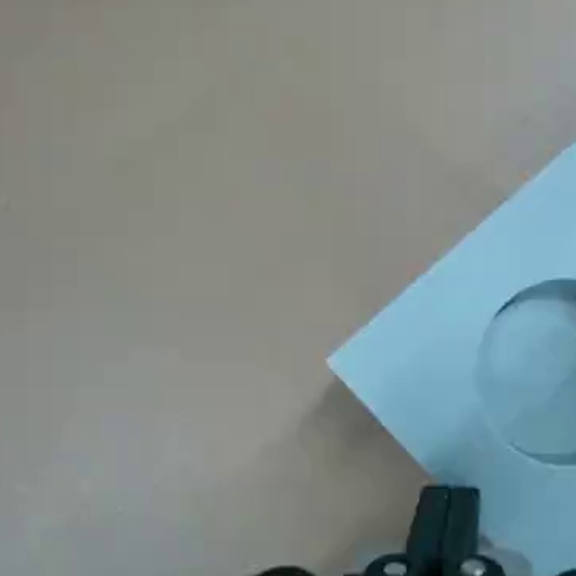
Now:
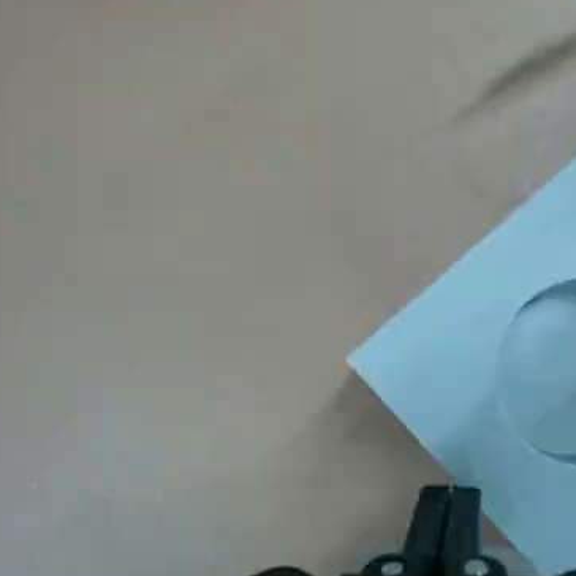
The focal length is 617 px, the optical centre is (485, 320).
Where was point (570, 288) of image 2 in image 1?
[548, 289]
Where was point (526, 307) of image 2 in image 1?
[505, 309]
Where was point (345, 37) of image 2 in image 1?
[326, 40]
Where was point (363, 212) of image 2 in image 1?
[345, 215]
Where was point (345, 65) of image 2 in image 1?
[326, 68]
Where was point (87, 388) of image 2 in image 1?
[68, 395]
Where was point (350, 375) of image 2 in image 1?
[332, 379]
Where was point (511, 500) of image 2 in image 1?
[493, 501]
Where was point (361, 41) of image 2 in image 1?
[342, 45]
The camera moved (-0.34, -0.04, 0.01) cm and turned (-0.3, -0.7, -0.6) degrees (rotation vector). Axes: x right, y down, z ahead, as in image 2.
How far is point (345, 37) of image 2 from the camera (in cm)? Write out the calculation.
Same point in image 1: (326, 40)
Lens distortion: small
Without the rotation = (326, 40) rotated by (0.3, 0.7, 0.6) degrees = (337, 35)
Shift in x = 337 - 345 = -8 px, too small to triangulate
Estimated depth ≈ 23.8 cm
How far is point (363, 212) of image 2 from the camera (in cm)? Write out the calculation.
Same point in image 1: (345, 215)
Lens distortion: small
Without the rotation = (345, 215) rotated by (0.3, 0.7, 0.6) degrees = (354, 211)
Shift in x = 354 - 363 = -9 px, too small to triangulate
Estimated depth ≈ 23.8 cm
